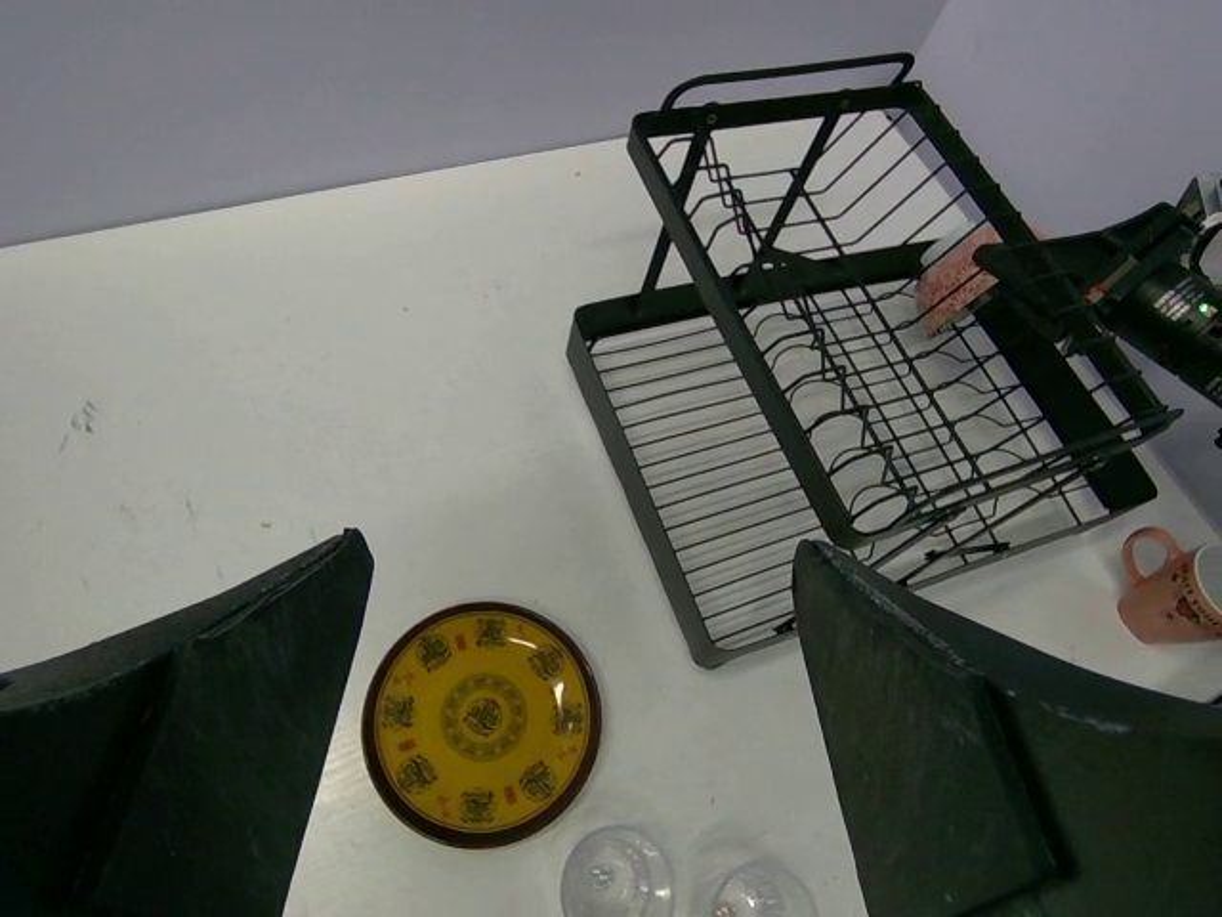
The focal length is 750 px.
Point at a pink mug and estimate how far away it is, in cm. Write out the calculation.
Location: (1173, 602)
Opposite edges: (1169, 533), (1169, 640)
Size in the image = 640 - 533 = 107 px
Actual size: about 8.4 cm
Depth = focal length * actual size / size in the image = 750 * 8.4 / 107 = 58.9 cm
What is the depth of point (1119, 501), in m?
0.621
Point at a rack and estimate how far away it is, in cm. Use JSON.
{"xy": [774, 392], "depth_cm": 34.8}
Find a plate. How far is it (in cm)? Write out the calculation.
Location: (482, 721)
Opposite edges: (395, 811), (568, 639)
Size in the image = sqrt((568 - 395)^2 + (811 - 639)^2) = 244 px
Actual size: about 15.1 cm
Depth = focal length * actual size / size in the image = 750 * 15.1 / 244 = 46.4 cm
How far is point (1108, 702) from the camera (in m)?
0.070
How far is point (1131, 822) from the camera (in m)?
0.054
